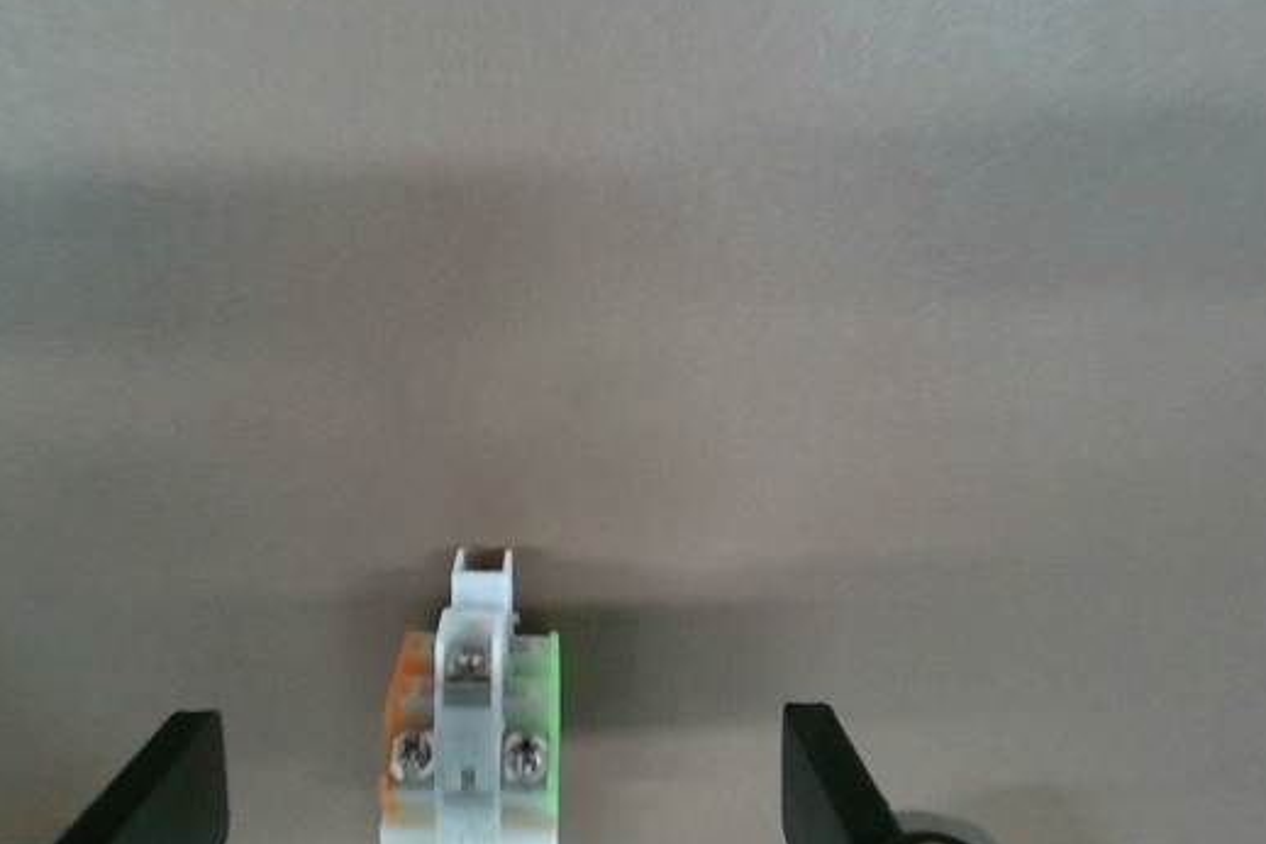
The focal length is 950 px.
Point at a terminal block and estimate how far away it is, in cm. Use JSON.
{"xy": [472, 750], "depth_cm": 15.5}
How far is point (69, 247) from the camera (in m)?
0.163
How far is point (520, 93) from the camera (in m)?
0.157
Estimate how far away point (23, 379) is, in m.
0.170
